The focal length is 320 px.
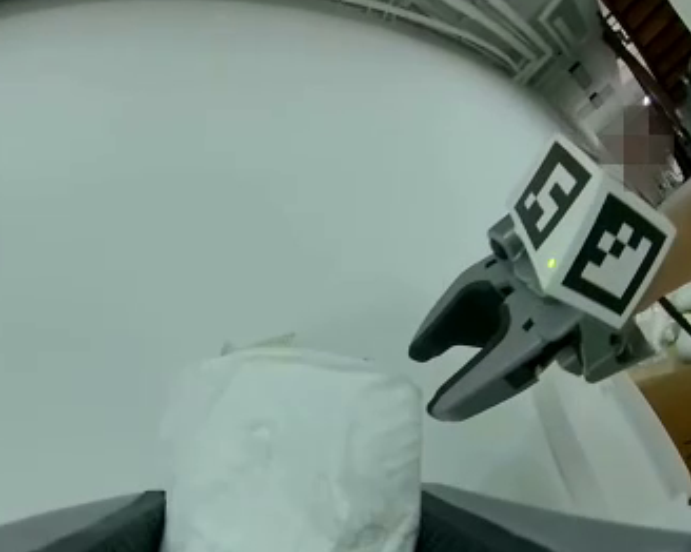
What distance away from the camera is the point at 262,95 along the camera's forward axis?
2.271 feet

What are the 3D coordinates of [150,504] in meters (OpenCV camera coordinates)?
(-0.045, 0.054, 0.054)

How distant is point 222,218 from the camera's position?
467mm

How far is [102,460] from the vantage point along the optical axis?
0.787 feet

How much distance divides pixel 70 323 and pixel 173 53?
28.61 inches

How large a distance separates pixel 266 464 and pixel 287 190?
1.785 feet

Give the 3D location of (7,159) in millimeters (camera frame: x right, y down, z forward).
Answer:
(-530, -227, 340)

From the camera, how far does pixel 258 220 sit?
0.498 meters

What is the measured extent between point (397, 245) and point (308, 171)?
0.220 metres

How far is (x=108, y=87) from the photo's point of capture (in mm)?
512

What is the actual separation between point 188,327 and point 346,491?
363mm

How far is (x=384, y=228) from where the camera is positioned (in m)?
0.633

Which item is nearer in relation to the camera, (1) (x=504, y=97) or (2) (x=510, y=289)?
(2) (x=510, y=289)

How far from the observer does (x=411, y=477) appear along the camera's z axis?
6.9 cm

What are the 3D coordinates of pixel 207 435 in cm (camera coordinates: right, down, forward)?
(-3.1, 3.6, 6.2)

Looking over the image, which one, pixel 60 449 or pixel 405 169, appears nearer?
pixel 60 449

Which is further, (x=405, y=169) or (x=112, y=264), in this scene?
(x=405, y=169)

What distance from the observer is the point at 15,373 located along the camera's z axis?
23.0 centimetres

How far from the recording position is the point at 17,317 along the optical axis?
25.8 centimetres

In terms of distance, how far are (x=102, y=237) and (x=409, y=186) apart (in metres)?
0.637

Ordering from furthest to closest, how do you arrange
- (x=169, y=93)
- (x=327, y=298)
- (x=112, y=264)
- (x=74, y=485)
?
(x=169, y=93) → (x=327, y=298) → (x=112, y=264) → (x=74, y=485)

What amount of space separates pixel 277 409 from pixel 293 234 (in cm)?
46.7

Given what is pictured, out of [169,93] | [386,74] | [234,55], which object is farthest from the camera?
[386,74]
